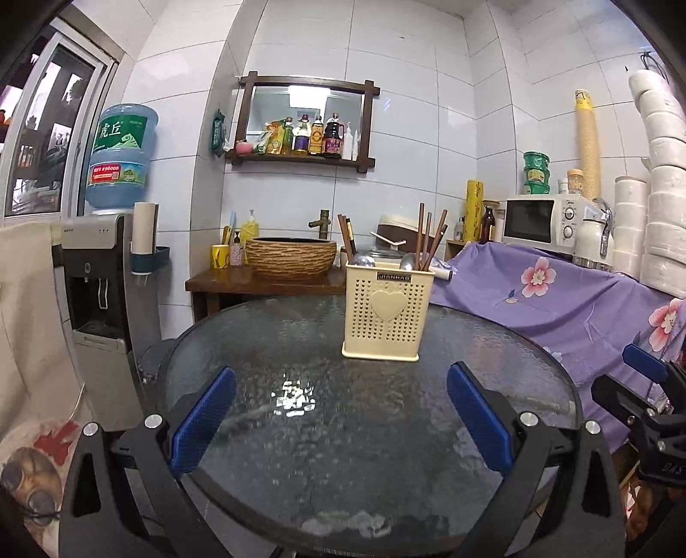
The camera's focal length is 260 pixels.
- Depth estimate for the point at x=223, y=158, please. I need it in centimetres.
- 112.5 cm.
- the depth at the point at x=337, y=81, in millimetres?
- 1113 mm.
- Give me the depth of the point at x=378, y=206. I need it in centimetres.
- 137.9 cm.
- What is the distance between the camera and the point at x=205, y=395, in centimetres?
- 8.6 cm.
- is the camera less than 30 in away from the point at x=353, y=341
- Yes.
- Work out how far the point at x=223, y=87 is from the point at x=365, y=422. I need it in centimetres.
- 136.2 cm.
